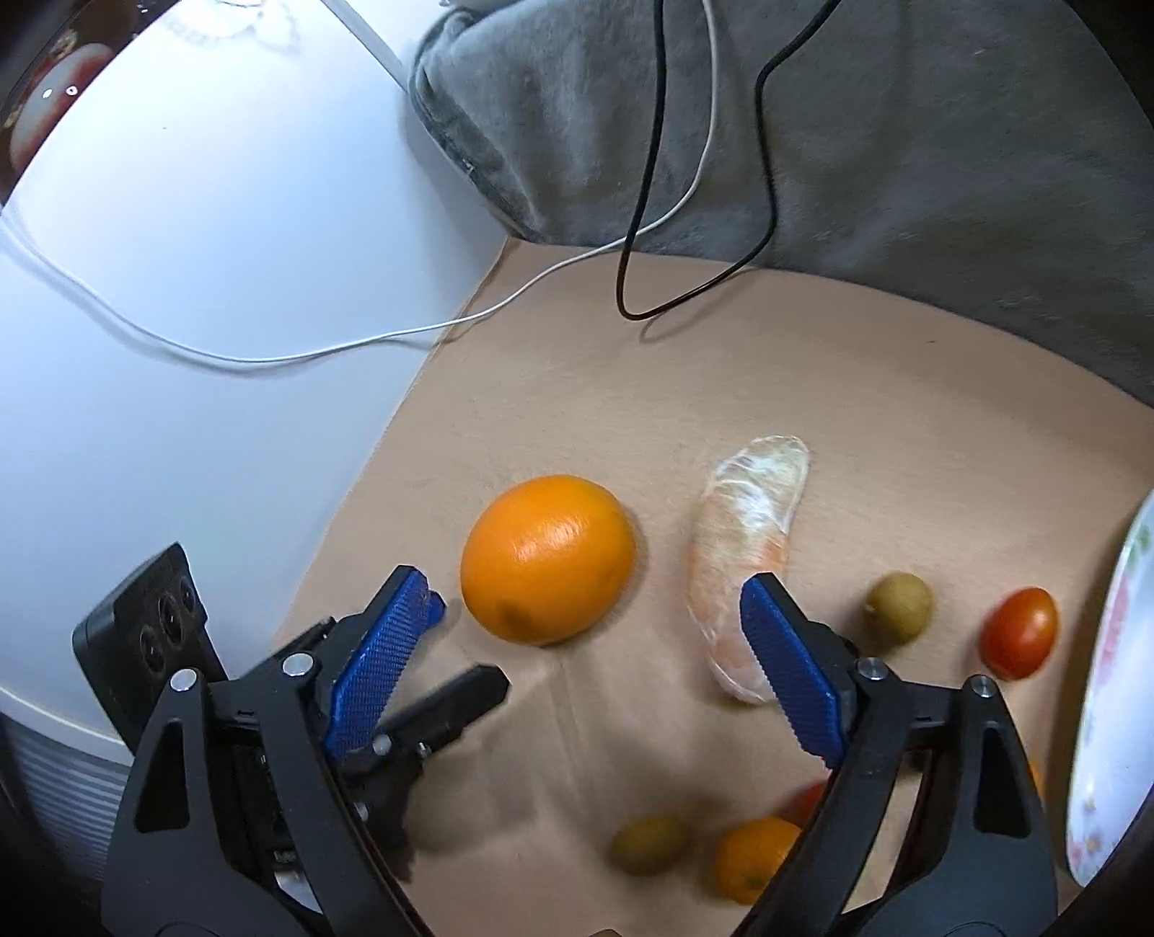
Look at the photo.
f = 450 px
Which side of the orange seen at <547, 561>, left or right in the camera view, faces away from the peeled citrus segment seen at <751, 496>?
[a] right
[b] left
[b]
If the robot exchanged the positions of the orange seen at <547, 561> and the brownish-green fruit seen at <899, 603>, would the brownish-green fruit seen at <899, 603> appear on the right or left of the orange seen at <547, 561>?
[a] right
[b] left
[b]
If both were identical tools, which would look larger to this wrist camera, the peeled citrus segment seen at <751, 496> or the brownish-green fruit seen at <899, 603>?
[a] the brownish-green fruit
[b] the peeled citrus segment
[a]
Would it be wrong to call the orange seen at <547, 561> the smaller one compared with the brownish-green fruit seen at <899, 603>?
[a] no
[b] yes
[b]
